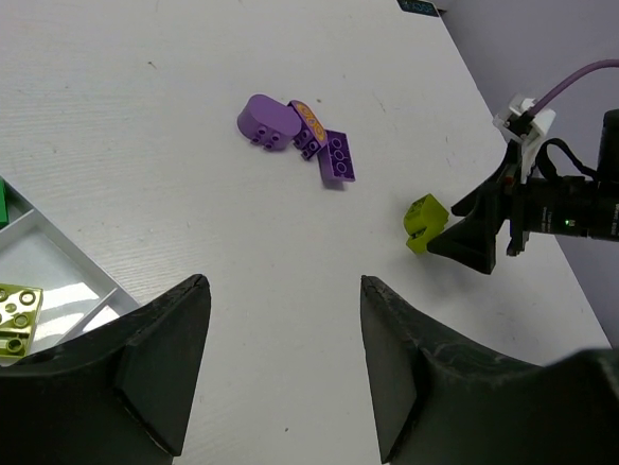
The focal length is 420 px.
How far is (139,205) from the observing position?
36.4 centimetres

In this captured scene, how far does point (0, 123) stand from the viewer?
0.329m

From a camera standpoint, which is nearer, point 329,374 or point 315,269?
point 329,374

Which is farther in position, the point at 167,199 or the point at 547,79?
the point at 547,79

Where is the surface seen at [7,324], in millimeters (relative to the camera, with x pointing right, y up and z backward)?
(-200, -61, -267)

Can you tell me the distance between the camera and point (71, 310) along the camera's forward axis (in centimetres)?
30.5

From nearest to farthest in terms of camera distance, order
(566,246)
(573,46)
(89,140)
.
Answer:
(89,140), (573,46), (566,246)

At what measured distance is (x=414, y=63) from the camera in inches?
27.00

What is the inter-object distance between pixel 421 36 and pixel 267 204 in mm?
489

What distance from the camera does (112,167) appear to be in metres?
0.364

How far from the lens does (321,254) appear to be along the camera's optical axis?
449 millimetres

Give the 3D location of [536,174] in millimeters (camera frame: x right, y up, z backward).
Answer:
(238, 60, -440)

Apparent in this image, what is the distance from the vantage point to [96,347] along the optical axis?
8.0 cm

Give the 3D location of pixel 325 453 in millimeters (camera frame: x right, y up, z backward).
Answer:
(15, -199, -371)

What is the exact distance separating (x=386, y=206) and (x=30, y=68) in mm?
398

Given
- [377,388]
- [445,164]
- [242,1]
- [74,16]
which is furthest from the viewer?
[445,164]

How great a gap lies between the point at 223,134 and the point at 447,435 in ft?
1.360

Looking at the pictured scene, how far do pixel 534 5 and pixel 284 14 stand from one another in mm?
466

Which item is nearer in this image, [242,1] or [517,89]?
[242,1]

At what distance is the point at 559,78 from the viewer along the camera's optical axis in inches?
28.34

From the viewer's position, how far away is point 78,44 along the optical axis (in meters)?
0.389

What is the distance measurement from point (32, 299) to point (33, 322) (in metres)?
0.015

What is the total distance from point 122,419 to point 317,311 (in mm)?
350
